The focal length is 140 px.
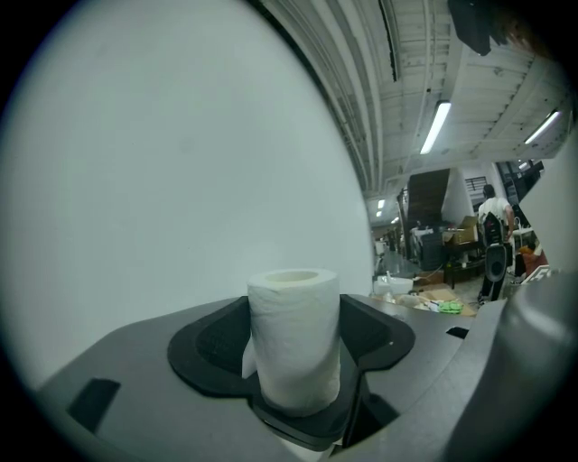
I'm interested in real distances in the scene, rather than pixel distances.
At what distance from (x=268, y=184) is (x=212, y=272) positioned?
0.368 ft

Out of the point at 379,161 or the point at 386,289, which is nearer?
the point at 386,289

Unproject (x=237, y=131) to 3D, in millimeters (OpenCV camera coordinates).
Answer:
(-58, -107, 121)

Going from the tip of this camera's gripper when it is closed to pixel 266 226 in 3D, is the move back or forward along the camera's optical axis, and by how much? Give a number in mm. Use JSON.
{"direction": "forward", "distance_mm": 34}

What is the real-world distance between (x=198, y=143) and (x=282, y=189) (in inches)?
4.44

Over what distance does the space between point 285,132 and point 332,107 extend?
1.585 meters

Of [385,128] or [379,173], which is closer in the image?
[385,128]

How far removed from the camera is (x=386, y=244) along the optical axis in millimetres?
5025

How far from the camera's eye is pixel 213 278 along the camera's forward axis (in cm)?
8.8

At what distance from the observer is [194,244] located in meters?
0.081

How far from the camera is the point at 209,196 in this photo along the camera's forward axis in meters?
0.093

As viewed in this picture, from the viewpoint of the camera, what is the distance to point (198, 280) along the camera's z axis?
0.259 feet

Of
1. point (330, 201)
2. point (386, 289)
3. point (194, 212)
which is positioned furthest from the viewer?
point (386, 289)

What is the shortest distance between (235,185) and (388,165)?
3.584m

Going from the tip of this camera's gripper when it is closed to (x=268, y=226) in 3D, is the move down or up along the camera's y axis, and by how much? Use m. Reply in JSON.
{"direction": "up", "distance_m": 0.059}

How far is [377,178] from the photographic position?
8.719 ft

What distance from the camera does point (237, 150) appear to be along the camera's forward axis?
121 millimetres

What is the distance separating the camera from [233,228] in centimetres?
10.9

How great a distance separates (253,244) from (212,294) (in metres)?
0.056

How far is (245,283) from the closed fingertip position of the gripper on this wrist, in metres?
0.048

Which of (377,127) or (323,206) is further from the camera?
(377,127)

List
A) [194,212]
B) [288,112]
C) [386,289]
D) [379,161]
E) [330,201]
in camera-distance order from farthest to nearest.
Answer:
[379,161]
[386,289]
[330,201]
[288,112]
[194,212]

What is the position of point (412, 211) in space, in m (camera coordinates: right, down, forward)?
(3.856, -0.634, 3.482)

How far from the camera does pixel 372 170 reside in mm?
2304

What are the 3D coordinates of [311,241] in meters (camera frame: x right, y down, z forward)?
(0.034, 0.017, 0.230)

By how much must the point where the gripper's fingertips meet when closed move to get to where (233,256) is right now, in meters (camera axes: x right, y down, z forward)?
(-0.055, -0.033, -0.004)

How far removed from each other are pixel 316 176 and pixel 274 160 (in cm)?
16.7
